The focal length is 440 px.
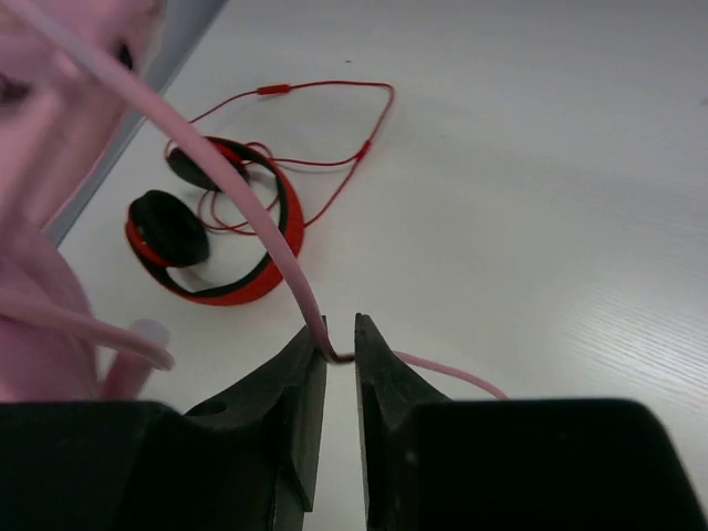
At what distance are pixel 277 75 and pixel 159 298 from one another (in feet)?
1.02

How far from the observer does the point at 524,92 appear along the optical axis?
1.356ft

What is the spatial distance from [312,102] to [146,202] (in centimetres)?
22.1

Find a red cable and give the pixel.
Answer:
(274,90)

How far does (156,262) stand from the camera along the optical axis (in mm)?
443

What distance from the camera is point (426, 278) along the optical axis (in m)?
0.38

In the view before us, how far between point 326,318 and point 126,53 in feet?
0.88

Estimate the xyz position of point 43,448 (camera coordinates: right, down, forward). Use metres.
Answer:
(-0.023, 0.013, 0.032)

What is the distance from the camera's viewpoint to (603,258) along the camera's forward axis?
1.093ft

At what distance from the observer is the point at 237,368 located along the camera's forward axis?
1.379 feet

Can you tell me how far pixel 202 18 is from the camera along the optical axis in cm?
70.7

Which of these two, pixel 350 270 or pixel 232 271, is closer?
pixel 350 270

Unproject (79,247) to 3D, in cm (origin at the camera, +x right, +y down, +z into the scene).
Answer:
(-37.1, -2.9, 58.0)

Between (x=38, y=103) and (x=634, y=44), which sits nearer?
(x=38, y=103)

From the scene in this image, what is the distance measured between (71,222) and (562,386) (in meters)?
0.65

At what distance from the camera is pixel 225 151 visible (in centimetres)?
44.6

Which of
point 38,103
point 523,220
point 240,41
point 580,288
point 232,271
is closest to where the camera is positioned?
point 38,103

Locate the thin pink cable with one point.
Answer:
(267, 220)

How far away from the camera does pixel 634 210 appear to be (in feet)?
1.11
